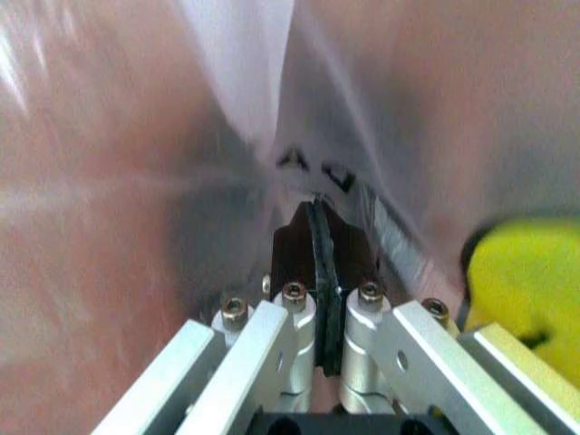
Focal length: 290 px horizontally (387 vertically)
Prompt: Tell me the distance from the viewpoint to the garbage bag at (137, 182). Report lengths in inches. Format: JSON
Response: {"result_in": 6.7}

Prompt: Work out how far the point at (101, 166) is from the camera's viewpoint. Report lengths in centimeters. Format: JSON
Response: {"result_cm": 16.2}

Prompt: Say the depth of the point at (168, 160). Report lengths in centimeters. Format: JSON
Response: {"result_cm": 17.2}

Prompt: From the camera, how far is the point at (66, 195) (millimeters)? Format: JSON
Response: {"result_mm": 158}

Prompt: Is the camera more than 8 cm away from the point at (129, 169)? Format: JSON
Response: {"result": true}

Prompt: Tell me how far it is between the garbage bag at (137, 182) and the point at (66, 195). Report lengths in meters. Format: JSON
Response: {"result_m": 0.035}

